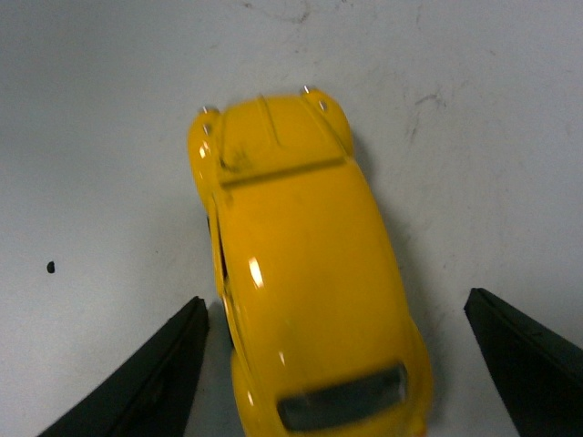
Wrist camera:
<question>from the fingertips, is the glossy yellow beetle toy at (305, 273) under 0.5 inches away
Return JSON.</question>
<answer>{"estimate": false}</answer>
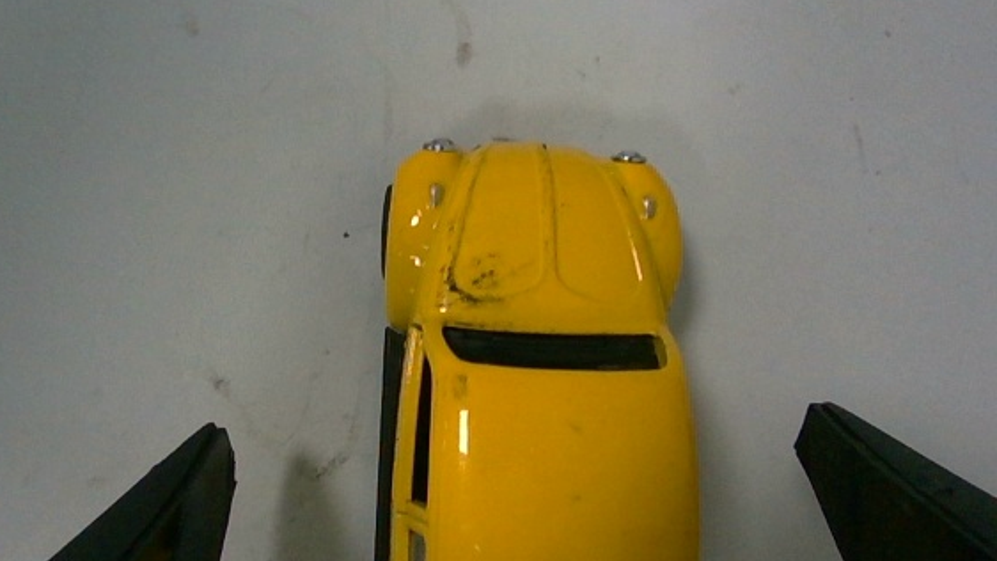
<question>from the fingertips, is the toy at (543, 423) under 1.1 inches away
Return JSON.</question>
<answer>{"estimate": true}</answer>
